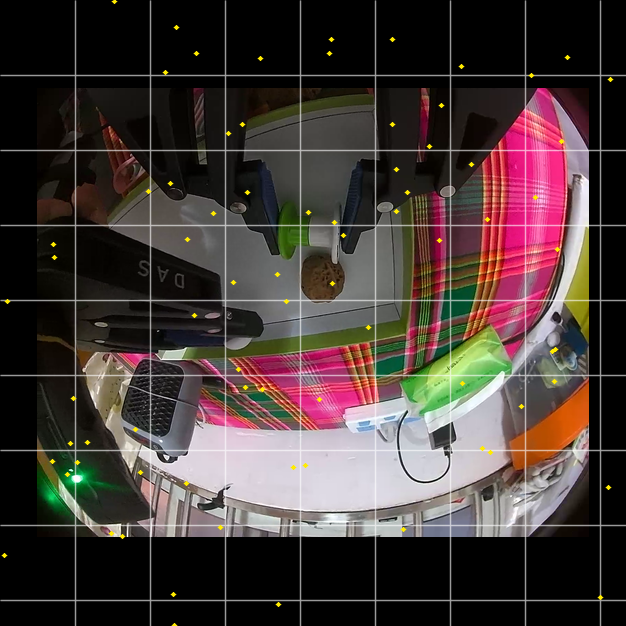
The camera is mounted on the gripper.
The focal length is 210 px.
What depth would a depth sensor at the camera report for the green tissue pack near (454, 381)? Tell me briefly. Depth: 19.5 cm.
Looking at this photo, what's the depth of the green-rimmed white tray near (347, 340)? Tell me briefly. Somewhere near 15.0 cm.
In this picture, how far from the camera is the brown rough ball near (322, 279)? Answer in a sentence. It's roughly 12.5 cm from the lens.
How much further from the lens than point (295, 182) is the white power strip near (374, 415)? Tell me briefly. Just about 17.2 cm.
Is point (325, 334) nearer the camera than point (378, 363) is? Yep
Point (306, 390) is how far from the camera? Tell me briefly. Somewhere near 27.0 cm.
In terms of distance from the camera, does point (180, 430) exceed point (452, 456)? Nope
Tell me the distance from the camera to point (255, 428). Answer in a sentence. It's about 42.3 cm away.
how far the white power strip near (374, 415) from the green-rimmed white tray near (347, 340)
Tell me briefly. Roughly 21.0 cm in a straight line.
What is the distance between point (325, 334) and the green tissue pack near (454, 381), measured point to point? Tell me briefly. 17.3 cm
